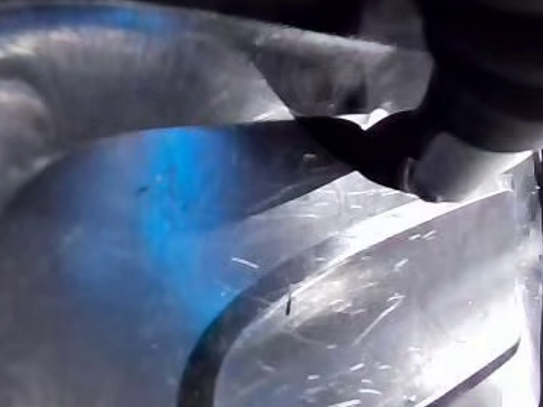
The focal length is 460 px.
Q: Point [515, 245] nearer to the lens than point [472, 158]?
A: Nope
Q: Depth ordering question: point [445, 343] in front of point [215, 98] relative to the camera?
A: Nope
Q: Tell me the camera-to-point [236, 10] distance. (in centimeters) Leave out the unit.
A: 9.9
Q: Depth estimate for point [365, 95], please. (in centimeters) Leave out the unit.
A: 12.7
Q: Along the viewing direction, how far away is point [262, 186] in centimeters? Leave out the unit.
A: 11.3
